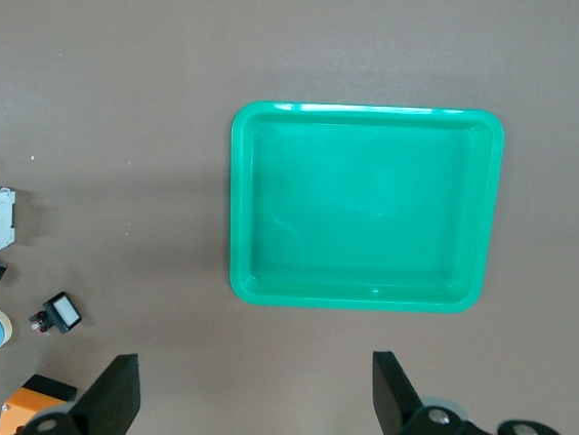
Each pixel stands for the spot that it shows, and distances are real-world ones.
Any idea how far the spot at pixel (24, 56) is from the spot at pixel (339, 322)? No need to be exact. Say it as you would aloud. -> Five hundred forty-four millimetres.
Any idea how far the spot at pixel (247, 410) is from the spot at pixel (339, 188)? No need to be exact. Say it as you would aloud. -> Three hundred sixty-five millimetres.
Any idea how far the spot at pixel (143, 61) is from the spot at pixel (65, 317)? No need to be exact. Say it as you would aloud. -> Three hundred sixty-three millimetres.
